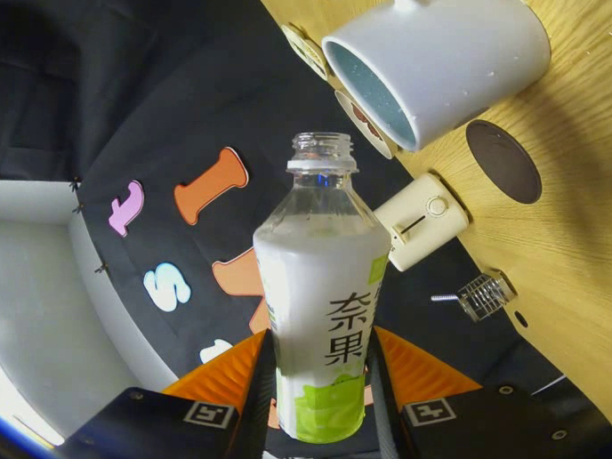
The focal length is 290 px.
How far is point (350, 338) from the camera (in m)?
0.108
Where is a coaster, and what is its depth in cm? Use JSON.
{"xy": [503, 161], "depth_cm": 19.7}
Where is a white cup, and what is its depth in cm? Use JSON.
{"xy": [447, 57], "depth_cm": 7.9}
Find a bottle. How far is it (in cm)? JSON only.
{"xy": [321, 297], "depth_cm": 9.9}
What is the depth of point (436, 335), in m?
0.700
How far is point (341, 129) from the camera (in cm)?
76.9
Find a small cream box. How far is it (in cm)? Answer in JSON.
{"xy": [420, 221], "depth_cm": 40.8}
